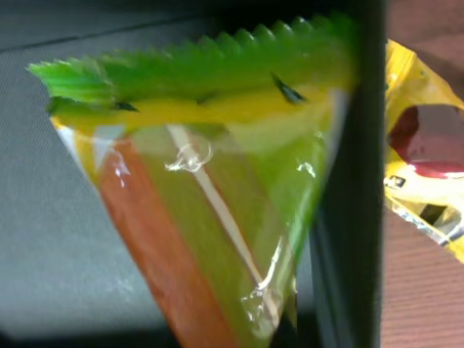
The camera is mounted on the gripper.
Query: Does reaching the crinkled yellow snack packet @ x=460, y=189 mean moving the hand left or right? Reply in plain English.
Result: Pretty sure it's right.
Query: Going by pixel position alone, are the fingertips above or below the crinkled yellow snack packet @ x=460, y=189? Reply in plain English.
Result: The fingertips appear below the crinkled yellow snack packet @ x=460, y=189 in the photo.
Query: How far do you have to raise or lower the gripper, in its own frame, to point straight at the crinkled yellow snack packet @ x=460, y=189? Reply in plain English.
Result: Nudge it 23 mm up.
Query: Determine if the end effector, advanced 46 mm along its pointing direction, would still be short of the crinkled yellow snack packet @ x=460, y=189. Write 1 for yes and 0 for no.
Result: 0
